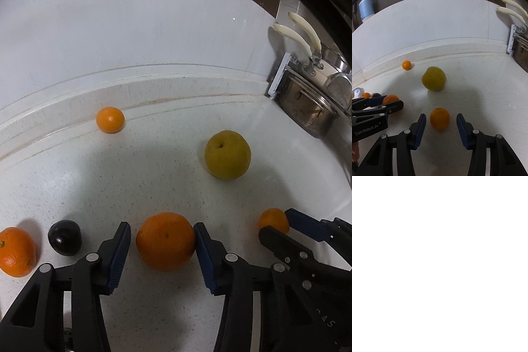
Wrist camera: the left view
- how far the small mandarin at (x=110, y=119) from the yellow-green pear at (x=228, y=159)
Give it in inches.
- Approx. 5.2 in
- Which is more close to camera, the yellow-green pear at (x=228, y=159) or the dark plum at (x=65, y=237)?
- The dark plum
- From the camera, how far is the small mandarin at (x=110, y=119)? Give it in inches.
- Approx. 6.7 in
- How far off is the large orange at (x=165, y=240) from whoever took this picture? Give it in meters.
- Approx. 0.092 m
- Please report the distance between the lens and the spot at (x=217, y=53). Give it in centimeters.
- Approx. 24.0 cm
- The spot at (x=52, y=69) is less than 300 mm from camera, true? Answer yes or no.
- Yes
